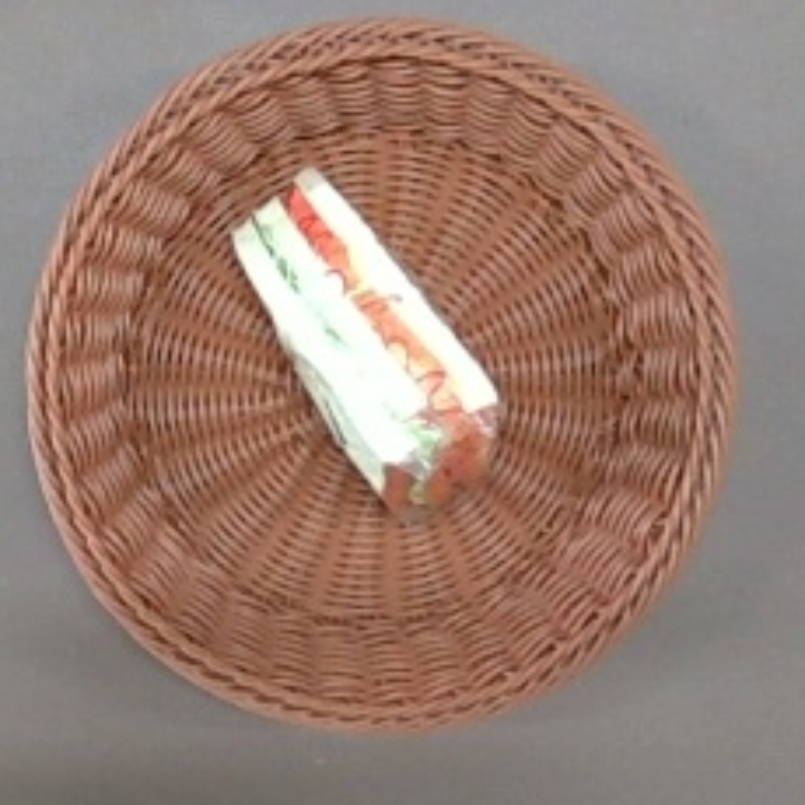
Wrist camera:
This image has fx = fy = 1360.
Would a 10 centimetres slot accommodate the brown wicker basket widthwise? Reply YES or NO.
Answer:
NO
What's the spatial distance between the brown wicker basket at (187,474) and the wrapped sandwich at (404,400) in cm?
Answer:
14.7 centimetres
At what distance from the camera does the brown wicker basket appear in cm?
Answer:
61.1 centimetres
